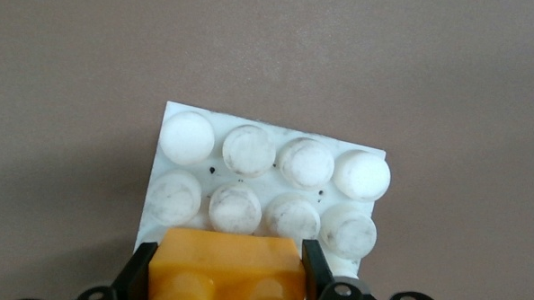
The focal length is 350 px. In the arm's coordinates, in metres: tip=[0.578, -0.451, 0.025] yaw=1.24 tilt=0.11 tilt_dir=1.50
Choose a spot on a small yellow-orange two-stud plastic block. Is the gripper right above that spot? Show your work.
Small yellow-orange two-stud plastic block: pixel (225, 282)
Where the gripper would land: (230, 255)
Offset right in the image: about -0.003 m
Offset up in the image: about 0.001 m
Image right, in the arm's axes = (cos(yaw), sin(yaw)) = (cos(1.24), sin(1.24)) = (0.325, 0.946)
Image up, in the arm's axes = (-sin(yaw), cos(yaw)) = (-0.946, 0.325)
Move = offset right * image right + offset up * image up = -0.003 * (0.325, 0.946) + 0.001 * (-0.946, 0.325) = (-0.002, -0.003) m
Target = tip + move = (0.578, -0.451) + (-0.002, -0.003) = (0.576, -0.454) m
Length of the move = sqrt((-0.002)^2 + (-0.003)^2) = 0.004 m
Lined up (within 0.02 m)? 0.004 < 0.02, so yes
